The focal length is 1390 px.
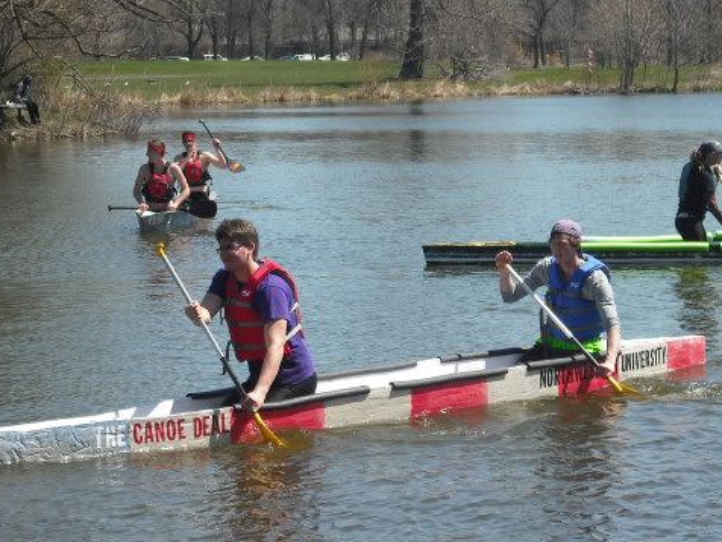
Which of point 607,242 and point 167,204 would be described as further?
point 167,204

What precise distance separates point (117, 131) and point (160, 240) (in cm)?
2428

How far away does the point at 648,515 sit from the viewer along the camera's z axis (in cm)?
911

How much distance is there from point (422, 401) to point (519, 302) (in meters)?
5.32

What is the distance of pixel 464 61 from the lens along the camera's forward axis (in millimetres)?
77558

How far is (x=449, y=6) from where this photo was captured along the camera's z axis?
7669 centimetres

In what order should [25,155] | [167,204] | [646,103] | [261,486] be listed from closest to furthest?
[261,486] < [167,204] < [25,155] < [646,103]

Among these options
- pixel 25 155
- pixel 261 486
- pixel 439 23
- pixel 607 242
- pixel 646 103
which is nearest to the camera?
pixel 261 486

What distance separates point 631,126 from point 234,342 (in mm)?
39158

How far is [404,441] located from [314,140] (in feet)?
110

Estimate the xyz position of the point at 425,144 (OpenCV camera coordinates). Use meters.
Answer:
(1.92, -3.75, 41.37)

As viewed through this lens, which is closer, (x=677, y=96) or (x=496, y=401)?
(x=496, y=401)

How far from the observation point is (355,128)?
49.8m

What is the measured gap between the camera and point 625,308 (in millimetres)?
15930

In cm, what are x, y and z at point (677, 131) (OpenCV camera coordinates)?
(1014, -448, 4481)

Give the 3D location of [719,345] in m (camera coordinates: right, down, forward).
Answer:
(3.57, 0.74, 13.95)

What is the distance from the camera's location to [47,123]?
43012 mm

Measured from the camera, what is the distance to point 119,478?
9.85 m

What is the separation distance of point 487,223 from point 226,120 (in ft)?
107

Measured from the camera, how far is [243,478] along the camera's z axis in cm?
987

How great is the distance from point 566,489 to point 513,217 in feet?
48.4

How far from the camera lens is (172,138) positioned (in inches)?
1721

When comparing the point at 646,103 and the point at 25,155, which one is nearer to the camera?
the point at 25,155
